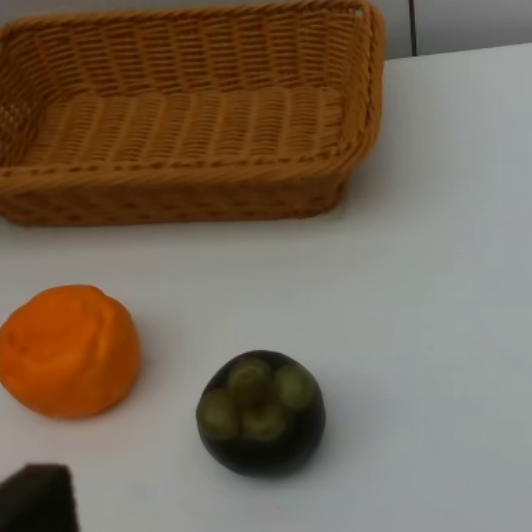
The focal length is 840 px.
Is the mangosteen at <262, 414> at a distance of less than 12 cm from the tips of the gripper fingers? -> no
